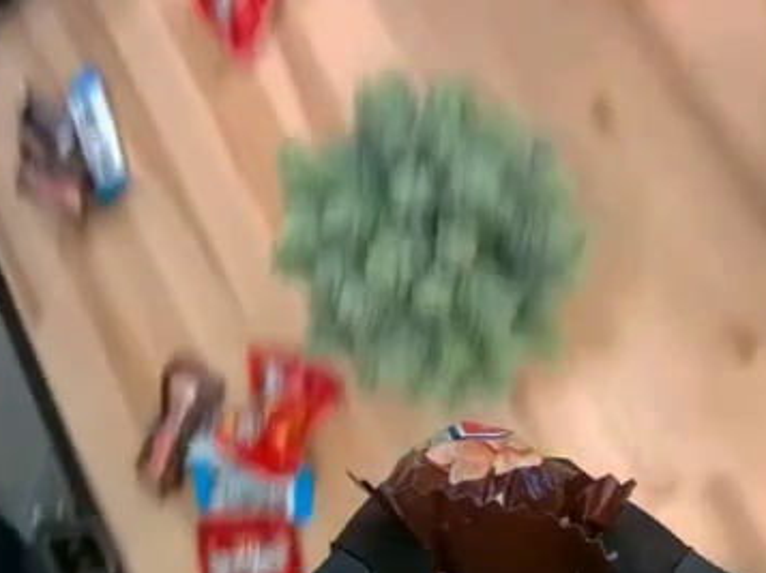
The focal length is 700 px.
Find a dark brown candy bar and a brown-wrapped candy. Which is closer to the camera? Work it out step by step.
Dark brown candy bar: at (194, 387), depth: about 46.6 cm
Brown-wrapped candy: at (507, 513), depth: about 8.5 cm
Compare the depths: 8.5 < 46.6
Closer to the camera: brown-wrapped candy
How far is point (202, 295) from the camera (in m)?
0.488
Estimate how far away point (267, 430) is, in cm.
43.7
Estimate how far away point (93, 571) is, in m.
0.491
